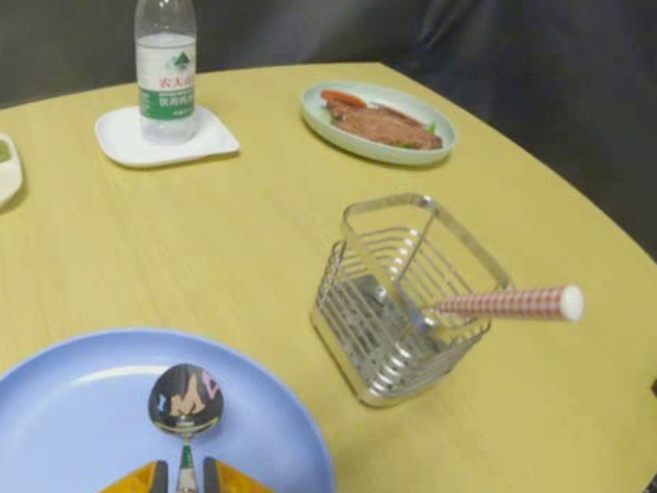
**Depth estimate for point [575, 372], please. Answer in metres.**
~0.338 metres

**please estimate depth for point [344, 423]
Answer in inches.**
~10.4 inches

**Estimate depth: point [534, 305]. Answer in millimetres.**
~178 millimetres

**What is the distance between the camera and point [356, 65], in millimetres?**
~811 millimetres

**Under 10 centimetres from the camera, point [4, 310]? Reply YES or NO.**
NO

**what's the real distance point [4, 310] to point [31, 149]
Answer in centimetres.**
~26.2 centimetres

